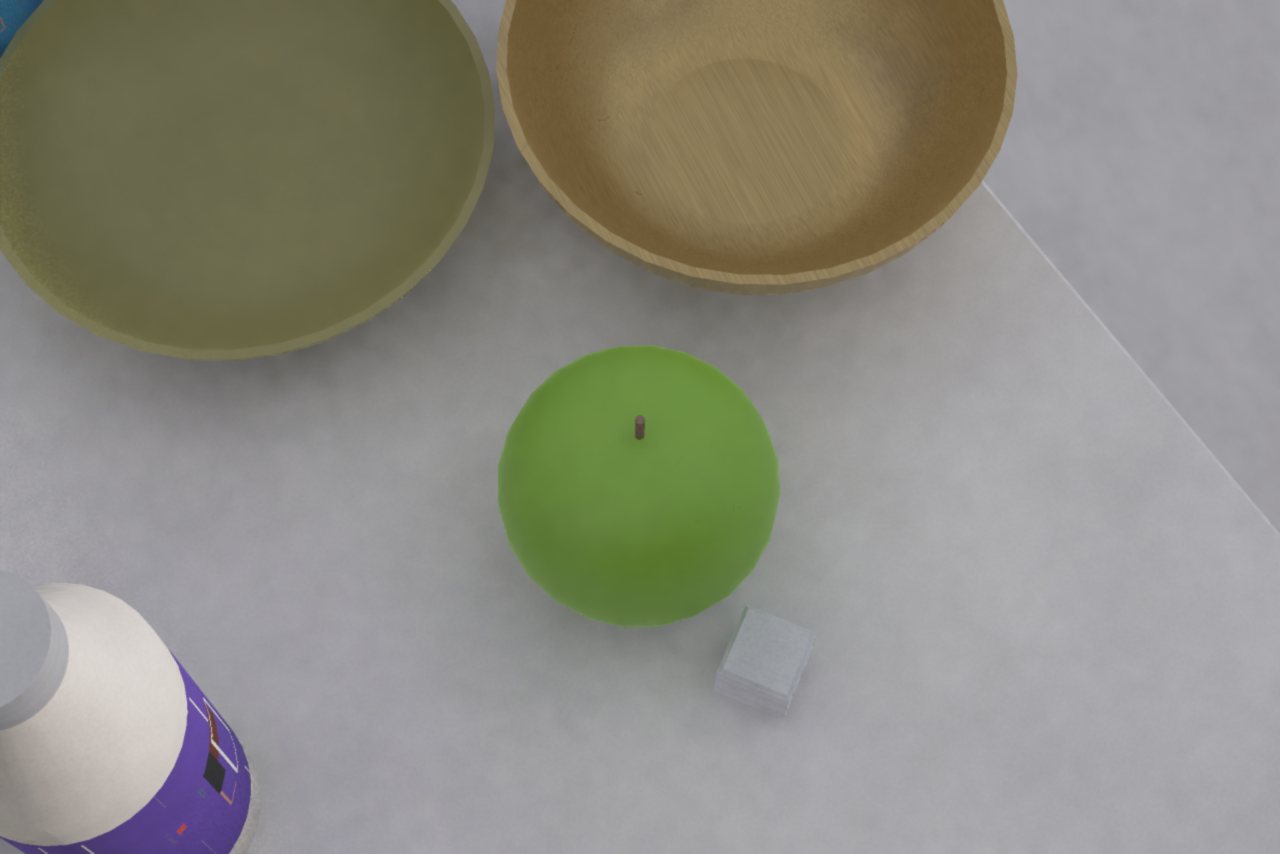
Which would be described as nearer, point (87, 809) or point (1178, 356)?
point (87, 809)

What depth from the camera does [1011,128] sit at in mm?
984

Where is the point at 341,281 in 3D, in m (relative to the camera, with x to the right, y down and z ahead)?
(-0.090, -0.044, 0.566)

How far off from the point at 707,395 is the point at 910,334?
0.344 feet

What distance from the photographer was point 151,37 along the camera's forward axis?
59.1 centimetres

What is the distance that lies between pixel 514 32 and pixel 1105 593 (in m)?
0.24

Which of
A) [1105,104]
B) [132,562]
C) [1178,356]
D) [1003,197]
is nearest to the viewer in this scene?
[132,562]

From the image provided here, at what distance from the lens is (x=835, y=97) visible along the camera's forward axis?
1.956ft

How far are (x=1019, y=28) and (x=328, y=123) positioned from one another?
450 millimetres

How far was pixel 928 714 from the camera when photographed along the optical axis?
52.2cm

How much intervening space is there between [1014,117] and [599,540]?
1.879 feet

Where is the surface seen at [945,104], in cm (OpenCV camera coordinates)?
(9.4, -9.9, 57.5)

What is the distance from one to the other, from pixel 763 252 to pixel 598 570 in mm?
138

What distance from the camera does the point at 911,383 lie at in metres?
0.56

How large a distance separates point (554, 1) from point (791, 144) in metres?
0.09

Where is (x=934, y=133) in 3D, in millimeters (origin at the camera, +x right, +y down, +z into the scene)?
(91, -90, 575)

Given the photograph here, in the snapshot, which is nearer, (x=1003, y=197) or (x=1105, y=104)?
(x=1105, y=104)

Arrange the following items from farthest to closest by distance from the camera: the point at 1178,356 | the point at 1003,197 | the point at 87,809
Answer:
the point at 1003,197
the point at 1178,356
the point at 87,809

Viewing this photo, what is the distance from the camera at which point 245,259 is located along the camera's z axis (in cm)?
57.2

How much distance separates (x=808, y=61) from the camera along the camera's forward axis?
1.972 ft

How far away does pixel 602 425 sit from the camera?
479 millimetres

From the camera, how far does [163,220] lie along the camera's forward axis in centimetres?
57.7
